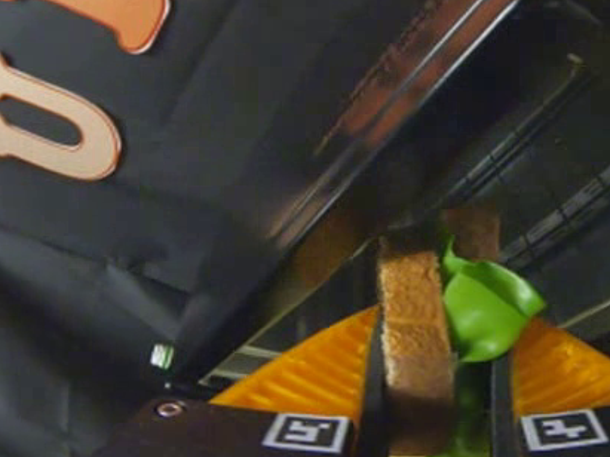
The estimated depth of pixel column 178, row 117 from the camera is 67 cm.
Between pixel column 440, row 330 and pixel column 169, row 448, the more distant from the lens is pixel column 440, row 330.
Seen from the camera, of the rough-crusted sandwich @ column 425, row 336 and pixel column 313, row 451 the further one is the rough-crusted sandwich @ column 425, row 336.
